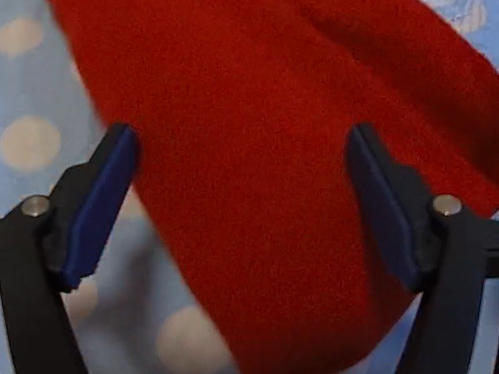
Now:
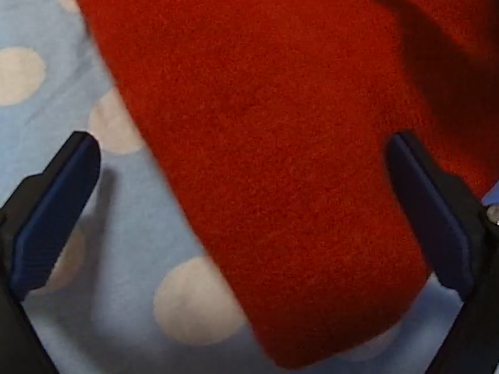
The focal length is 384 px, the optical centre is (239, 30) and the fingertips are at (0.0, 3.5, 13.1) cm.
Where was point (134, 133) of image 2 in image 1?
[137, 201]
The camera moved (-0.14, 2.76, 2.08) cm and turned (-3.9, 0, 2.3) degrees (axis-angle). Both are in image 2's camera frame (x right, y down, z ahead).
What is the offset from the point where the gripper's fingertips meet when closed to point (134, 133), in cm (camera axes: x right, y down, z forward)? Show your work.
In image 1: (137, 201)
Lens distortion: too large to triangulate
Depth by eye ≈ 13.4 cm
Right of the camera ≈ -3.9 cm
Down from the camera ≈ 3.8 cm
From the fingertips = (right, down, depth) - fingertips = (-3.9, 3.8, 13.4) - (0.0, 3.5, 13.1) = (-3.9, 0.3, 0.3) cm
Is that point where the fingertips would close? maybe
